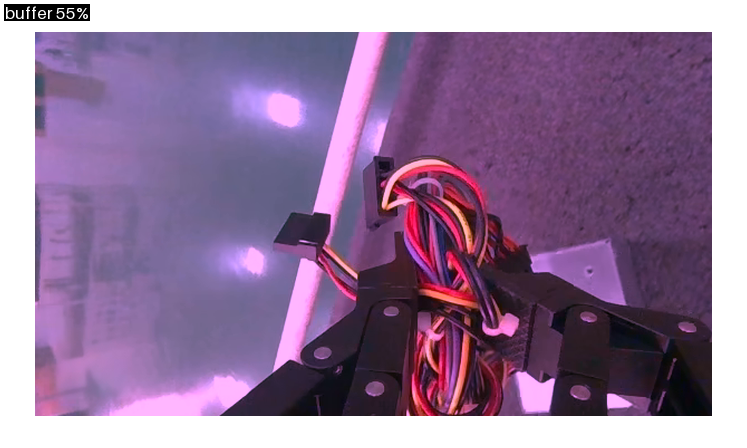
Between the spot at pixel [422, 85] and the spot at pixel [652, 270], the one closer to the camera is the spot at pixel [652, 270].
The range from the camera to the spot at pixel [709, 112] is 32.6cm.
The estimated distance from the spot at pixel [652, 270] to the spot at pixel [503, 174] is 14.6cm.
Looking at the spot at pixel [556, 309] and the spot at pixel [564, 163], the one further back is the spot at pixel [564, 163].
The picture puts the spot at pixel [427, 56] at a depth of 49.3cm.
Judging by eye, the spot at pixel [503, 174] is 43.6cm from the camera.
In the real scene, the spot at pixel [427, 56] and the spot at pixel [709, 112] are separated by 26.0cm, point to point.
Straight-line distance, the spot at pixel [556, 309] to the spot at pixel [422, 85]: 40.8cm.
